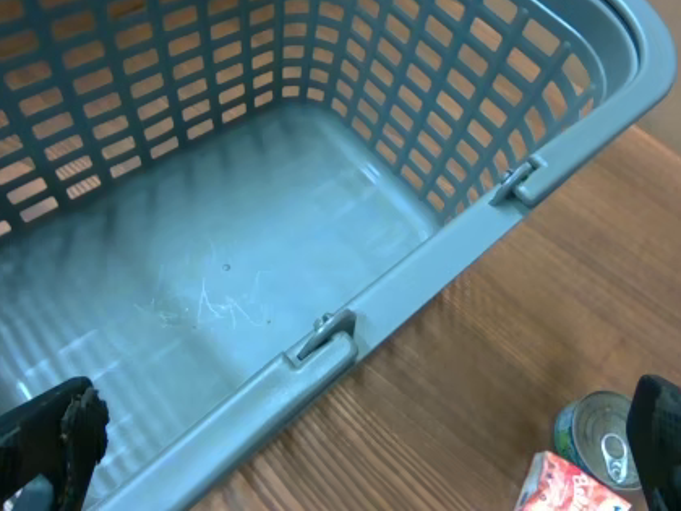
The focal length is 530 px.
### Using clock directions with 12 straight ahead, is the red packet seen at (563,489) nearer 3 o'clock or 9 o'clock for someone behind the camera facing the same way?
3 o'clock

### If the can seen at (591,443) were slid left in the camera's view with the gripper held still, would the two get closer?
yes

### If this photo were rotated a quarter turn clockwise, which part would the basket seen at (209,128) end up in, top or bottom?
top

